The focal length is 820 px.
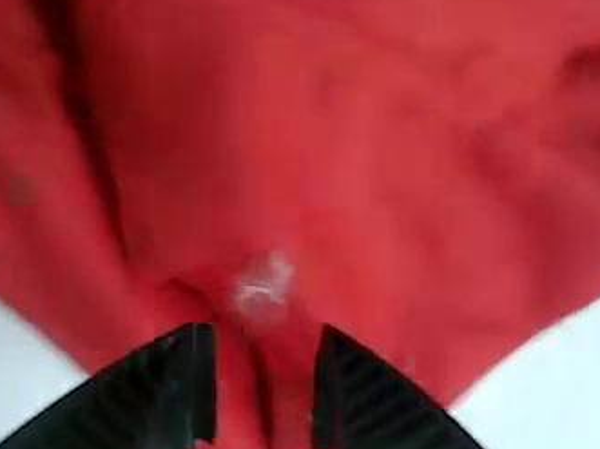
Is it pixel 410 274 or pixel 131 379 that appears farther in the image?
pixel 410 274

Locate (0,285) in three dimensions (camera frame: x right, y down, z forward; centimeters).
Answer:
(-6.7, 1.4, 18.0)

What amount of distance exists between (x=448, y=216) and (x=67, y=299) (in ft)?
0.29

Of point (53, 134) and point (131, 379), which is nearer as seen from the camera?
point (131, 379)

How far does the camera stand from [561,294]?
19.7cm

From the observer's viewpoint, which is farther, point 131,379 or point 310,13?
point 310,13

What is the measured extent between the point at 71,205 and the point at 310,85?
0.06m

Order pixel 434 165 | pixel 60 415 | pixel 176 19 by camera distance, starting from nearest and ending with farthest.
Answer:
1. pixel 60 415
2. pixel 176 19
3. pixel 434 165

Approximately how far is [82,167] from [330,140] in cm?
5.5

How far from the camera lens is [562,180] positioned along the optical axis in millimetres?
193

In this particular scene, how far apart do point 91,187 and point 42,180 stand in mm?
10

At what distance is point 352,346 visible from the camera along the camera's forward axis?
131mm

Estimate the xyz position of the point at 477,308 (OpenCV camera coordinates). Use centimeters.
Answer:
(4.3, 2.0, 19.8)

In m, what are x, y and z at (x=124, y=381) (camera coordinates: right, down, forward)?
(-0.025, 0.022, 0.115)

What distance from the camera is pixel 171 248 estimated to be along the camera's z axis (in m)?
0.17

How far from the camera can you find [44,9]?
17.1 centimetres

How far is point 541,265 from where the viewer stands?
0.20 m

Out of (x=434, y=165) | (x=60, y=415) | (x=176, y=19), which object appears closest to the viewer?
(x=60, y=415)

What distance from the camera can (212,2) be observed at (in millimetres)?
166

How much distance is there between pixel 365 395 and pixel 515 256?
0.09 meters

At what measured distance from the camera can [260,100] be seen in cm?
16.9

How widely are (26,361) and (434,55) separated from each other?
11.7 cm

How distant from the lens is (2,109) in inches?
6.68
